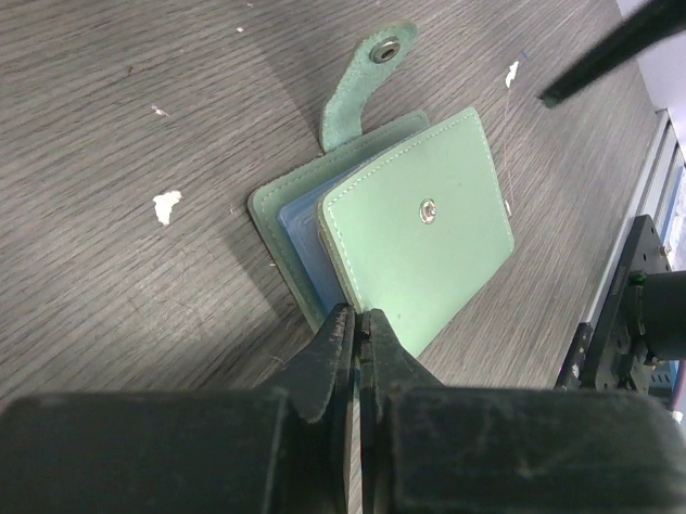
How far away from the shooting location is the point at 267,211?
0.146m

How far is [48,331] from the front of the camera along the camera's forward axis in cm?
11.0

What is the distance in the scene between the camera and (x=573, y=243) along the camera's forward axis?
30.0cm

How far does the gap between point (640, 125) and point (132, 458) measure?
1.755 feet

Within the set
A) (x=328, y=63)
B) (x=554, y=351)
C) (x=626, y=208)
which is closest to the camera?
(x=328, y=63)

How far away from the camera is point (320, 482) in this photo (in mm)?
55

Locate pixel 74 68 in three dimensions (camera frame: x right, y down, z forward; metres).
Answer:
(-0.068, -0.048, 0.122)

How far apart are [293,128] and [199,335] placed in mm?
78

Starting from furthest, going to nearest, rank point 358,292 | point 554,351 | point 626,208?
point 626,208
point 554,351
point 358,292

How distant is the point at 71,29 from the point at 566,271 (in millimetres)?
274

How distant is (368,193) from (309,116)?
47 millimetres

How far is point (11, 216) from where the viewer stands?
0.356ft

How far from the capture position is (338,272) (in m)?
0.137

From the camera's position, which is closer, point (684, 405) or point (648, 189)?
point (684, 405)

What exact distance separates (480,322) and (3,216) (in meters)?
0.184

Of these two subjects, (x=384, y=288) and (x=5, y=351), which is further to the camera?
(x=384, y=288)

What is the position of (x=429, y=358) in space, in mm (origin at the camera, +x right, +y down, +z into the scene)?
(36, 42, 192)

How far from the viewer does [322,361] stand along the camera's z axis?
9.6cm

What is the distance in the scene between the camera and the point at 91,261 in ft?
0.385

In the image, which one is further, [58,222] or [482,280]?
[482,280]

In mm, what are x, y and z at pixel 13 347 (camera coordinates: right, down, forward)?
(-72, 20, 105)

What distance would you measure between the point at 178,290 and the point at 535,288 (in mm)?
200

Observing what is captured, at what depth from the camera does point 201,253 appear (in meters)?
0.136
